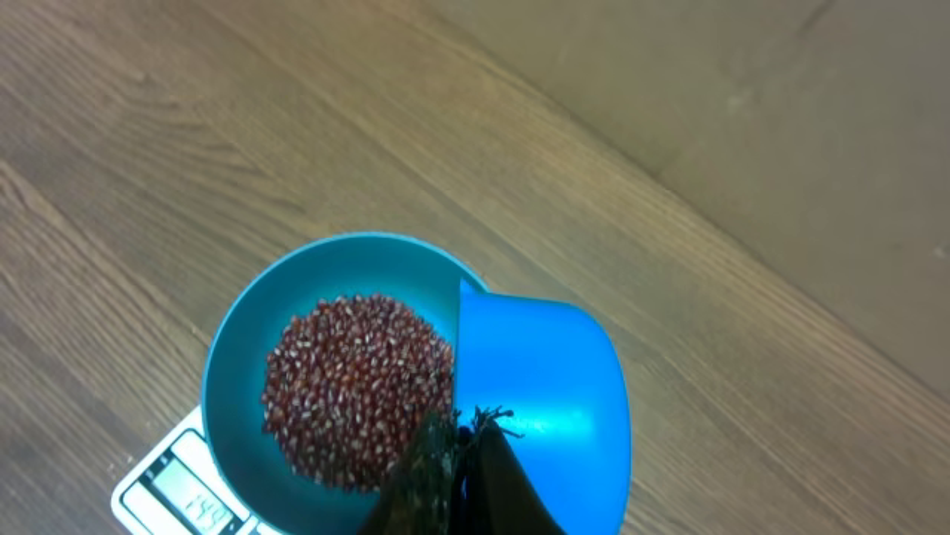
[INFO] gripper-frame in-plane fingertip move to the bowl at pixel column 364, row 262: left: 6.9cm and down: 5.4cm
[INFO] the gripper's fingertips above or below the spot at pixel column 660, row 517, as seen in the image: above
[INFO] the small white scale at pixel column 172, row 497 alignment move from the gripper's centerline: left: 18.3cm and down: 17.9cm
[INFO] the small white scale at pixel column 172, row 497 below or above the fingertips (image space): below
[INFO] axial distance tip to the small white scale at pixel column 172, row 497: 13.4cm
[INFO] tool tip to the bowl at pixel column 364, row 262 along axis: 20.6cm
